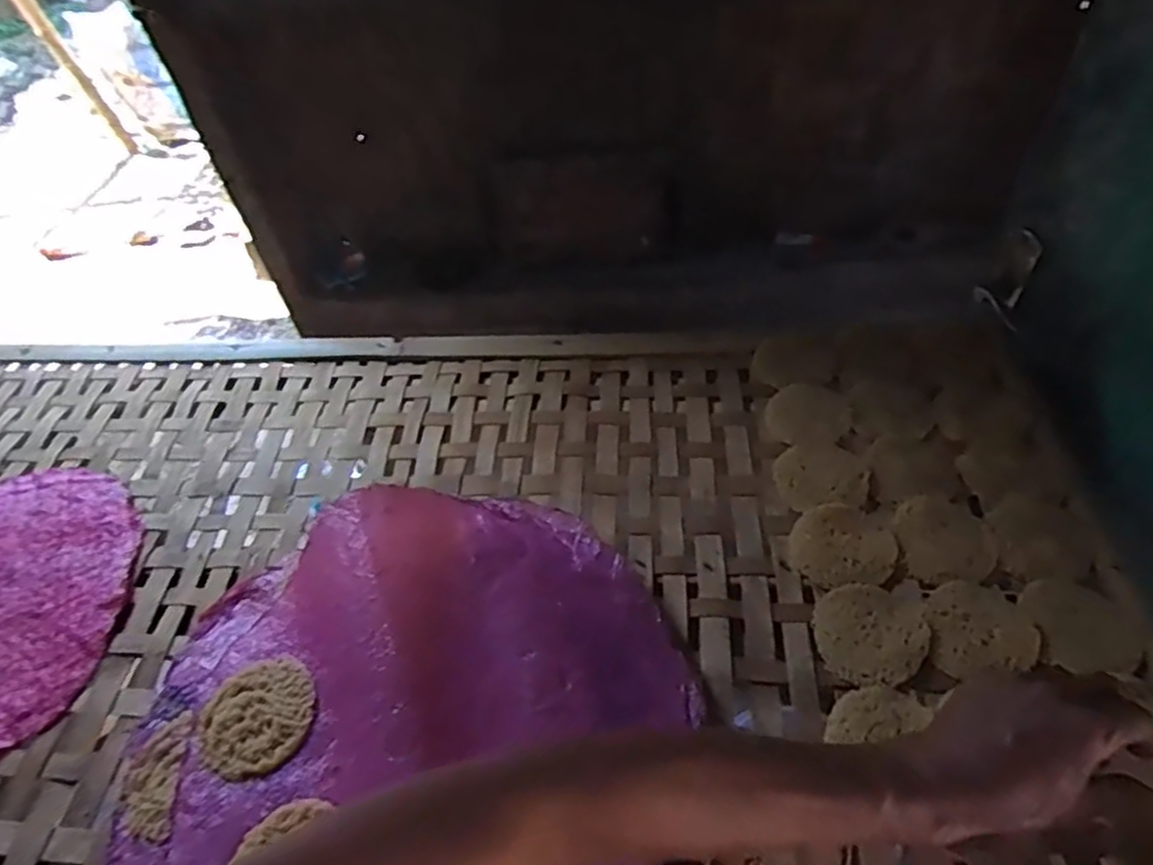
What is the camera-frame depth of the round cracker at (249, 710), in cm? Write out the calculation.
Edge pixels: (260, 661), (260, 776)
Real size parallel to the image plane ≈ 7.8 cm
Size in pixels = 776 - 661 = 115 px
Focal length ≈ 730 px
Distance from the camera = focal length × real size / size in pixels = 730 × 7.8 / 115 = 49.5 cm
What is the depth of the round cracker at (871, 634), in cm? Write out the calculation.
Edge pixels: (813, 634), (931, 634)
Real size parallel to the image plane ≈ 8.8 cm
Size in pixels = 931 - 813 = 118 px
Distance from the camera = focal length × real size / size in pixels = 730 × 8.8 / 118 = 54.4 cm
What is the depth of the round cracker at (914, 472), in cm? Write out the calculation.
Edge pixels: (869, 468), (956, 468)
Real size parallel to the image plane ≈ 7.7 cm
Size in pixels = 956 - 869 = 87 px
Distance from the camera = focal length × real size / size in pixels = 730 × 7.7 / 87 = 64.6 cm
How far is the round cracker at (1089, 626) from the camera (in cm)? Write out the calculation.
Edge pixels: (1018, 601), (1144, 653)
Real size parallel to the image plane ≈ 10.1 cm
Size in pixels = √((1144 - 1018)² + (653 - 601)²) = 136 px
Distance from the camera = focal length × real size / size in pixels = 730 × 10.1 / 136 = 54.2 cm
